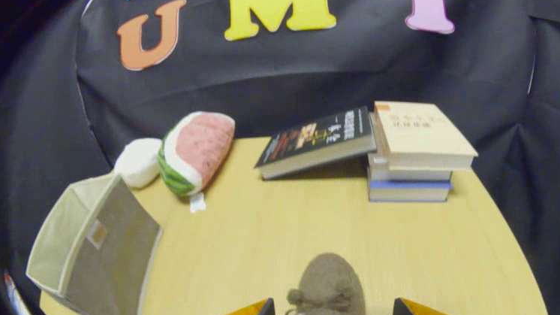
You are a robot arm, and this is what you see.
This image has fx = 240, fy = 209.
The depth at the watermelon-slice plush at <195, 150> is 53.4 centimeters.
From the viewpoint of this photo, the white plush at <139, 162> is 58.9 centimeters away.
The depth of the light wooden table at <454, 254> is 26.5 centimeters.
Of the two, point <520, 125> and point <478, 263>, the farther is point <520, 125>.
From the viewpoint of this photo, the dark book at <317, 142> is 48.9 centimeters away.
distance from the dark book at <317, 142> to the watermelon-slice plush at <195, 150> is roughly 27.3 centimeters
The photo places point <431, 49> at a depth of 58.7 centimeters.
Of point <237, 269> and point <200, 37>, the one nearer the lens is point <237, 269>.
